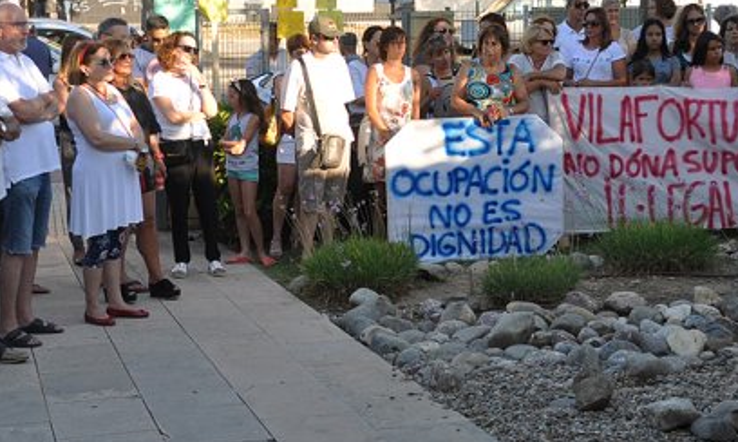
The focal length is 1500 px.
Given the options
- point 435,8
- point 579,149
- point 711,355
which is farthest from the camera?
point 435,8

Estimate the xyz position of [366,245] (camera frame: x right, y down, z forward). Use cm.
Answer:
(-2, 18, 1086)

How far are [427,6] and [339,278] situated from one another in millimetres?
46090

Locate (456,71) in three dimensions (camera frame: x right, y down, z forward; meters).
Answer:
(0.75, -1.28, 12.76)

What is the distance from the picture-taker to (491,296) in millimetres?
10323

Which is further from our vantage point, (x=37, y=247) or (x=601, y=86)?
(x=601, y=86)

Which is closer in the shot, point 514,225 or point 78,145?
point 78,145

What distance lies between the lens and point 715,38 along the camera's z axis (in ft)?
43.1

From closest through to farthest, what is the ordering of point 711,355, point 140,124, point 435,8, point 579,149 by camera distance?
point 711,355
point 140,124
point 579,149
point 435,8

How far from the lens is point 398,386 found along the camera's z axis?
8.05m

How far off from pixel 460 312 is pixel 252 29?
13.6 meters

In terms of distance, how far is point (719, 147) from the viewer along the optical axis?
1293 cm

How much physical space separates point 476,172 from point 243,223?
1.97 m

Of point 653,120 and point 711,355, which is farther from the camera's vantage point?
point 653,120

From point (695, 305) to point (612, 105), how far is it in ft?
11.8

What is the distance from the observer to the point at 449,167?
1186cm

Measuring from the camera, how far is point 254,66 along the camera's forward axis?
15.6 m

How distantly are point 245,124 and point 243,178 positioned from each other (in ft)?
1.44

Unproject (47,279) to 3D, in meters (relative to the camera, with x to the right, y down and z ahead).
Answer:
(-2.49, 0.45, 11.72)

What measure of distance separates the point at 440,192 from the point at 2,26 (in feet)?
13.2

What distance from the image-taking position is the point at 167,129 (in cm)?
1127

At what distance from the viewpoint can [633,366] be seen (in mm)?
8004

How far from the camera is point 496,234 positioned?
12.0 m
